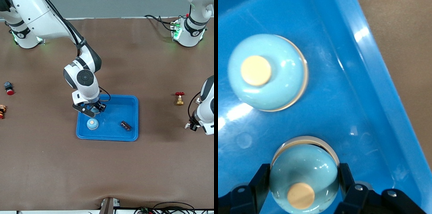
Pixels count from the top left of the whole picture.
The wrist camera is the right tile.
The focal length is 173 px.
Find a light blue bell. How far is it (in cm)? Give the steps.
Pixel: (303, 176)
Opposite edges: (269, 178), (338, 178)
Size in the image = 338 - 269 = 69 px
Real size ≈ 5.2 cm
Depth = focal length * real size / size in the image = 173 * 5.2 / 69 = 13.0 cm
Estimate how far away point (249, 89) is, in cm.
12.0
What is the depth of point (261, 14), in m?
0.149
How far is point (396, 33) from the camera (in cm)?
15.0
